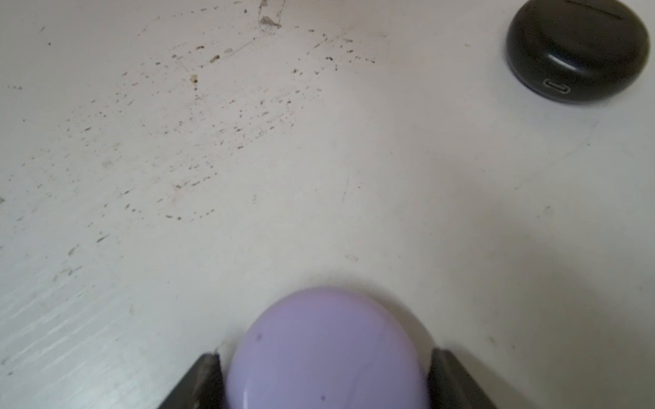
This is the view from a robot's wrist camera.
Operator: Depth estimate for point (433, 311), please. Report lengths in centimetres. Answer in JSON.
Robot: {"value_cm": 11.1}
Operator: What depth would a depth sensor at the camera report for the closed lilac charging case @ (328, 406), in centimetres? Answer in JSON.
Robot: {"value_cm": 8.4}
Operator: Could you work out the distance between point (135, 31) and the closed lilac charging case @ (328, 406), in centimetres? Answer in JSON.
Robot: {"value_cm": 17.1}
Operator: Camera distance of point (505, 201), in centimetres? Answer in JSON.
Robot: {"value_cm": 12.4}
